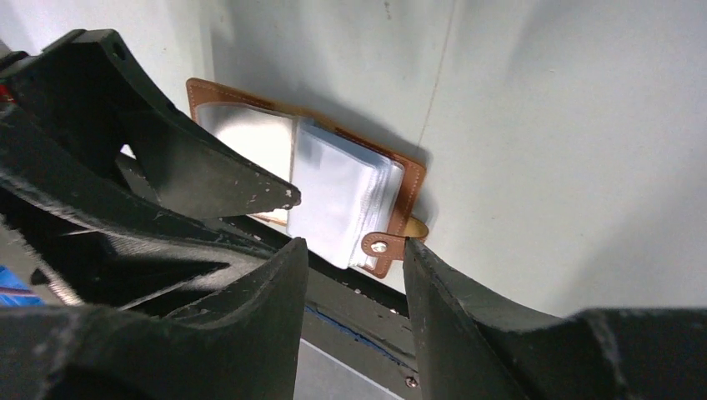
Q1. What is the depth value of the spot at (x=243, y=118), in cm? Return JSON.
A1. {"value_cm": 23.1}

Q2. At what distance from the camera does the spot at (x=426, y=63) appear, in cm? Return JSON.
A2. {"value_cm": 16.6}

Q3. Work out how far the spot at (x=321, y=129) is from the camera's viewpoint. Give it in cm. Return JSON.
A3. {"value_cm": 20.7}

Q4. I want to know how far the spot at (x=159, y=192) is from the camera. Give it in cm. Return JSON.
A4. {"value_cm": 19.1}

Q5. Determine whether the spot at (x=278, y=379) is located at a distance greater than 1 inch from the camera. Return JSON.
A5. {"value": true}

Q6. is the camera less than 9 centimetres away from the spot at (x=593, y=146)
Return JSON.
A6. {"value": false}

